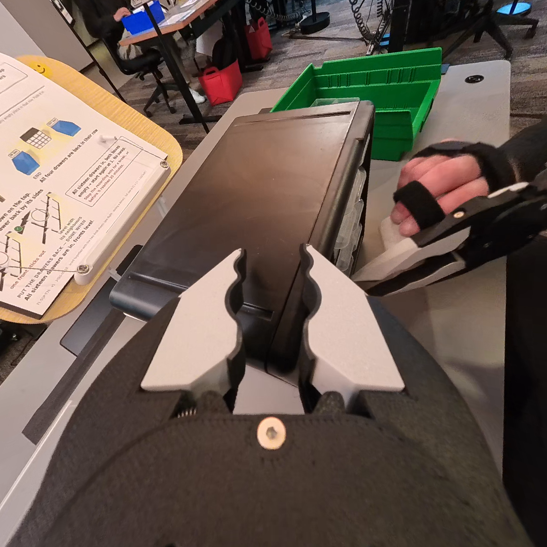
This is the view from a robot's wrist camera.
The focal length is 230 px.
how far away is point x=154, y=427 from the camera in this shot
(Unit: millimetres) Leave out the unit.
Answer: 51
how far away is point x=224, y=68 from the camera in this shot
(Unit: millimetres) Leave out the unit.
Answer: 2275
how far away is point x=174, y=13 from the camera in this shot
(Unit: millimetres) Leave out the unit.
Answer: 1892
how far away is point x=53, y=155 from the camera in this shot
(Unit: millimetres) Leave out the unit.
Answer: 303
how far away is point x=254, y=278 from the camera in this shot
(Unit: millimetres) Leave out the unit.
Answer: 154
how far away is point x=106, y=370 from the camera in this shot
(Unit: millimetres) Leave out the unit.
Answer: 66
